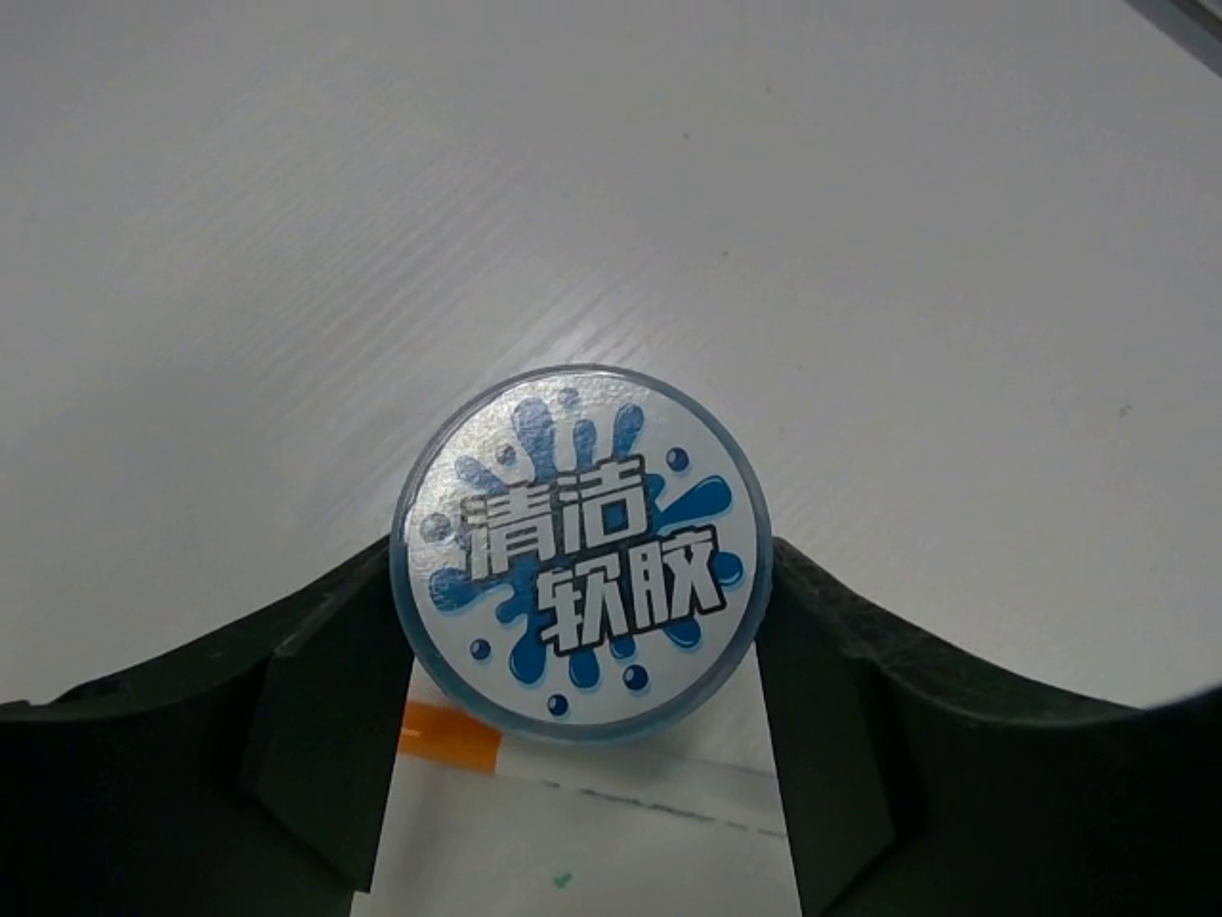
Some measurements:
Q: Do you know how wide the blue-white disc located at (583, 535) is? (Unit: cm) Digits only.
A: 6.0
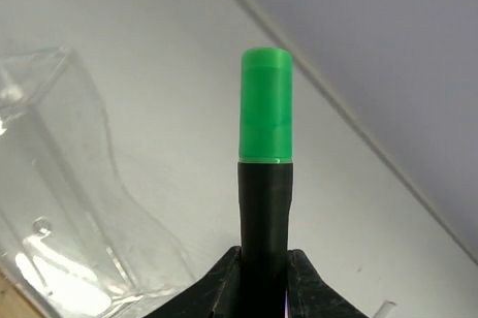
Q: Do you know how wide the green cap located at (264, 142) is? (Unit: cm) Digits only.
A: 1.4
